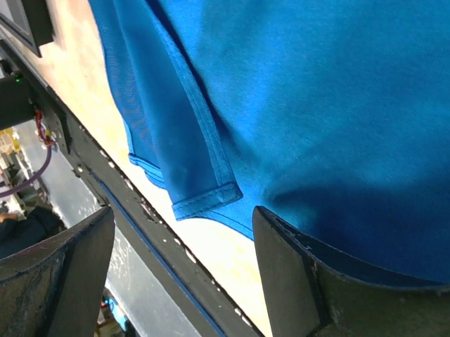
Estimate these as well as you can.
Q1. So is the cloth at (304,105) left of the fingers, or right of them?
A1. Right.

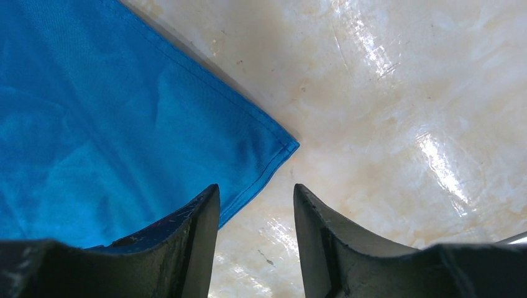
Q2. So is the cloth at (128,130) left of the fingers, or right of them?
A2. Left.

